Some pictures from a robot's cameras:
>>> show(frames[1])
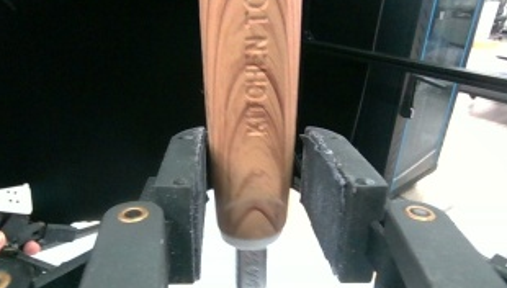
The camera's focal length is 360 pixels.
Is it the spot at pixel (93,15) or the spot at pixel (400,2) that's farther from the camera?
spot at pixel (400,2)

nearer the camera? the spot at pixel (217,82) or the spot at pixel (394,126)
spot at pixel (217,82)

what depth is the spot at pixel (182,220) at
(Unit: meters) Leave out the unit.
0.074

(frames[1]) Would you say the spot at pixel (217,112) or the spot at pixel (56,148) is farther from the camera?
spot at pixel (56,148)

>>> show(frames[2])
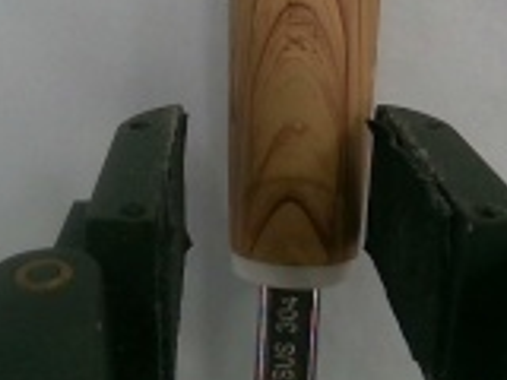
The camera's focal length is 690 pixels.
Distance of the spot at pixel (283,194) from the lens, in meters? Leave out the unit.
0.105

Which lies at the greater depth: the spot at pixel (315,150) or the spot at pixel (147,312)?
spot at pixel (315,150)

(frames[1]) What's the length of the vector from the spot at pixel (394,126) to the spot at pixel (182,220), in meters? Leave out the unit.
1.586

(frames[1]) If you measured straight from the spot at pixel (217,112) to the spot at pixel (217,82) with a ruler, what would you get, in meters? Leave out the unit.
0.008

